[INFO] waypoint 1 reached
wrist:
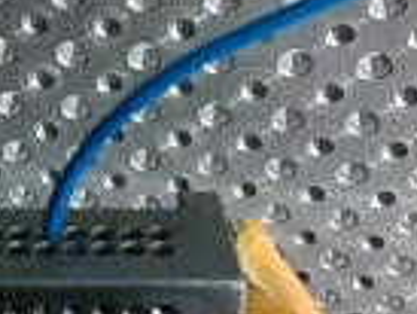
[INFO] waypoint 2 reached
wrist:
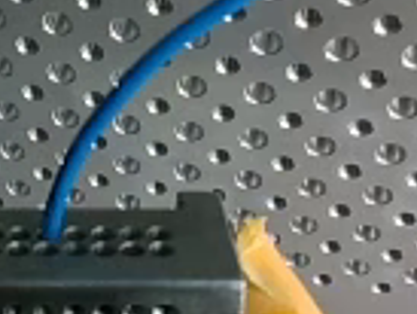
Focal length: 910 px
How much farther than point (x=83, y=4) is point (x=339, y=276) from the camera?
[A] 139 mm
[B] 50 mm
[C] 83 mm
C
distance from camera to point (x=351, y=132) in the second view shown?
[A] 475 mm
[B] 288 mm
B
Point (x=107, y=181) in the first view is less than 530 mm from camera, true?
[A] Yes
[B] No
A
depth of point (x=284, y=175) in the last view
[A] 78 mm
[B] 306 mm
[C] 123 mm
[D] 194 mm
B
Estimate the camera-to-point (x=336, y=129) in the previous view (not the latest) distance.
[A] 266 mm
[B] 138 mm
A
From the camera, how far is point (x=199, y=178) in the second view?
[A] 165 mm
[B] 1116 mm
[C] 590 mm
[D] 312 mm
D
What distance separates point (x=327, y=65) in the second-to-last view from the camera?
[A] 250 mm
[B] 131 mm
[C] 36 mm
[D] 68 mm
A
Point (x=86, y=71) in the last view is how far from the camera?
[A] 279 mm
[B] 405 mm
A
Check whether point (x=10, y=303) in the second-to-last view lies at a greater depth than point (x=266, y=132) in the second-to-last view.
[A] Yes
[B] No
B
